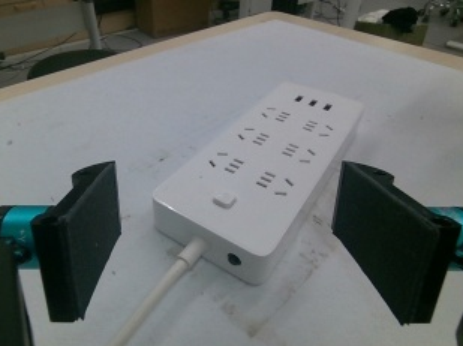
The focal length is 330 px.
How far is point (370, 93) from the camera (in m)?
0.406
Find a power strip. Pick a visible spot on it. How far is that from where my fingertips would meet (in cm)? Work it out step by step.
Where the fingertips would meet: at (227, 198), depth: about 11.2 cm
Power strip: at (235, 199), depth: about 20.5 cm
Ahead = object depth - fingertip depth = 20.5 - 11.2 = 9.3 cm
Right of the fingertips: about 1.4 cm
Down from the fingertips: about 0.7 cm
Straight-line distance = sqrt(ahead^2 + right^2 + down^2) = sqrt(9.3^2 + 1.4^2 + 0.7^2) = 9.4 cm
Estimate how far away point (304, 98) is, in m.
0.317
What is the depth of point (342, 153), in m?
0.275
